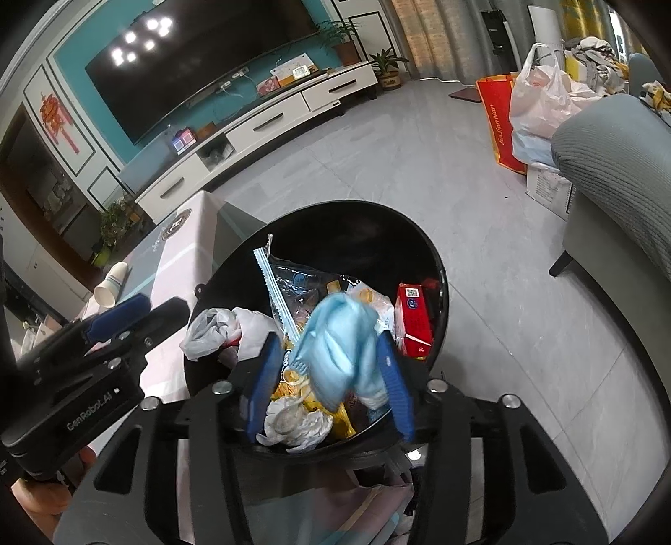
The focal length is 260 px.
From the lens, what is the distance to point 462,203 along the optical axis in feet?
2.436

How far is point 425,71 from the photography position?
166.7 cm

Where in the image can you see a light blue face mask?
(340, 340)

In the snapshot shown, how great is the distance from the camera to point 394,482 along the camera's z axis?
0.294 m

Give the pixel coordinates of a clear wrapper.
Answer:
[294,285]

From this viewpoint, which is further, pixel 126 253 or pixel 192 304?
pixel 126 253

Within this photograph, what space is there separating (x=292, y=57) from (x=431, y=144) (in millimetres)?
1412

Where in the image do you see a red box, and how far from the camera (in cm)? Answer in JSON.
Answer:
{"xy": [413, 319], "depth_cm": 20.2}

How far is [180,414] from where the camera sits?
2.46 inches

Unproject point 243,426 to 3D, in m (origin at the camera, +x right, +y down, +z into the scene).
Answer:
(-0.025, 0.043, 0.061)

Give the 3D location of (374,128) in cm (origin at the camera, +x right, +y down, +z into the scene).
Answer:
(24.6, -84.3, 133.0)

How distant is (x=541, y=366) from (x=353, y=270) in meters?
0.479

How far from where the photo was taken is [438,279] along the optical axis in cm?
15.2

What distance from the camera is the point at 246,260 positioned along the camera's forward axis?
259 millimetres

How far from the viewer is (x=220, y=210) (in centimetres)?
49.6

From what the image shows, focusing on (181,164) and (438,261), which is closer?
(438,261)

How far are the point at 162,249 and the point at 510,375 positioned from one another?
72.0cm

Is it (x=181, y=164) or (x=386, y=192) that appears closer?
(x=386, y=192)

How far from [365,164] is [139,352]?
116.6 cm

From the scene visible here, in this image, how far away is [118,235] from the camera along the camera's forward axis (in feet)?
5.152
